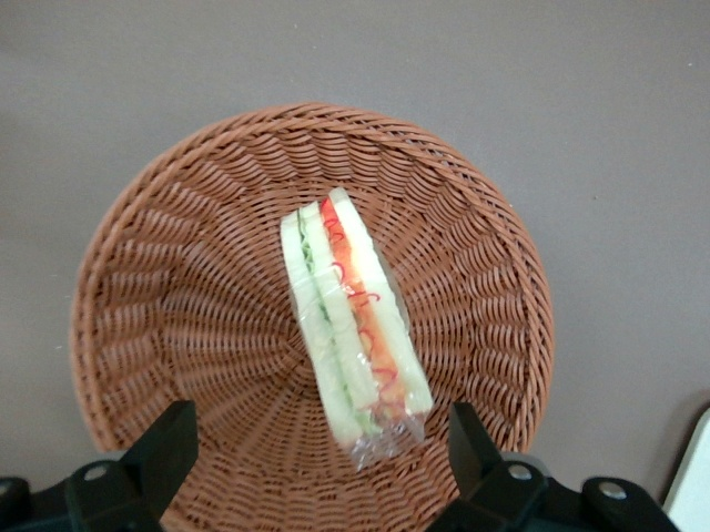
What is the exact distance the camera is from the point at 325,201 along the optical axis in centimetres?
26.0

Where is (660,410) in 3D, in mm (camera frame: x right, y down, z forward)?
(229, 105, 324)

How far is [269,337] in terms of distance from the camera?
0.981 ft

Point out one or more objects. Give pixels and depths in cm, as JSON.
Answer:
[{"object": "basket", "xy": [166, 277], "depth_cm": 29.6}]

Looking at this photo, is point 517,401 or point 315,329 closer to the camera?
point 315,329

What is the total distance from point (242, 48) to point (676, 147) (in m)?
0.315

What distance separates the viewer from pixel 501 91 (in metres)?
0.301

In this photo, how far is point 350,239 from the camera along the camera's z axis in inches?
9.25

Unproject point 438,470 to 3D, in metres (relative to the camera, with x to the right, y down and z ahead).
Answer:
(0.055, 0.135, 0.292)

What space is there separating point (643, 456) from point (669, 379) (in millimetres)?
62

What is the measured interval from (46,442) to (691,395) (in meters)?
0.486

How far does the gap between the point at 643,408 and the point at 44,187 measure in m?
0.468

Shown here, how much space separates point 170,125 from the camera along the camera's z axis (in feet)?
0.983

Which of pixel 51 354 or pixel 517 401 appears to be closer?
pixel 517 401

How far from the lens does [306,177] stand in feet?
0.960

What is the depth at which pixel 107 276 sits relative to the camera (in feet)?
0.856

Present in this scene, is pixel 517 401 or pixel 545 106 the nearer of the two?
pixel 517 401

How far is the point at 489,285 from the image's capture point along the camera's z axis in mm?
280
